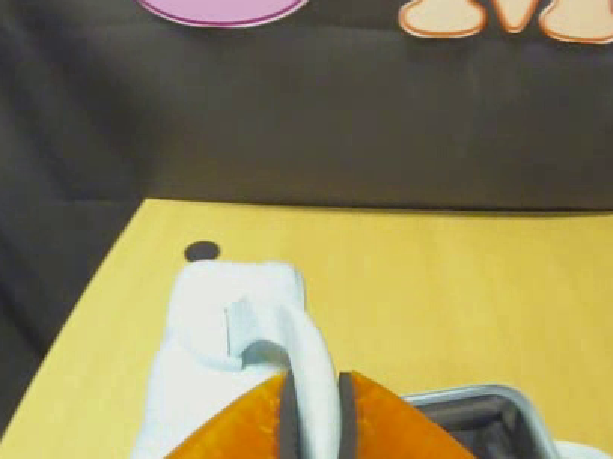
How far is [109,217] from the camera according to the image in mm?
776

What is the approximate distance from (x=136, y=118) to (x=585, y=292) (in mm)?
691

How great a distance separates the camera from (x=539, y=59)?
57.7 centimetres

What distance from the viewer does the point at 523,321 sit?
0.546 metres

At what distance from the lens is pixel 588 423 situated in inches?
16.12

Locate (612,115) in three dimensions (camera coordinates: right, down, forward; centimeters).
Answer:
(48.0, -19.2, 62.6)

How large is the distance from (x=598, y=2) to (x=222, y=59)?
1.763ft

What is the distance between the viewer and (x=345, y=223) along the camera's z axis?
28.45 inches

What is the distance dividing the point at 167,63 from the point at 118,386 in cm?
46.0

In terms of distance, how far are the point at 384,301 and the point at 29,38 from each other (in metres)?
0.636

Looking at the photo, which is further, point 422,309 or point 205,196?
point 205,196

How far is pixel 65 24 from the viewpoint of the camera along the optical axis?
0.542 metres

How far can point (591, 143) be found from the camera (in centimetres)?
66.1

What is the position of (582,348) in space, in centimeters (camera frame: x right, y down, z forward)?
(32.7, 17.2, 49.8)

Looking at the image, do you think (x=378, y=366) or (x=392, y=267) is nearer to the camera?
(x=378, y=366)

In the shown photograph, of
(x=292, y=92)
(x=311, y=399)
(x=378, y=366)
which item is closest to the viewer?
(x=311, y=399)

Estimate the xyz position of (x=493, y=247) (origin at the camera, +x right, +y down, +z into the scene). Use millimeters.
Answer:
(272, 35, 668)

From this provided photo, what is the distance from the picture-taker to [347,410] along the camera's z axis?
120 mm

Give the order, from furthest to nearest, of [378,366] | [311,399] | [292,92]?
[292,92], [378,366], [311,399]

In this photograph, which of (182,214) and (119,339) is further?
(182,214)

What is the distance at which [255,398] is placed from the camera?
12.4cm

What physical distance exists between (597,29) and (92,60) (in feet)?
2.361

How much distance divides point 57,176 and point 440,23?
64.4cm
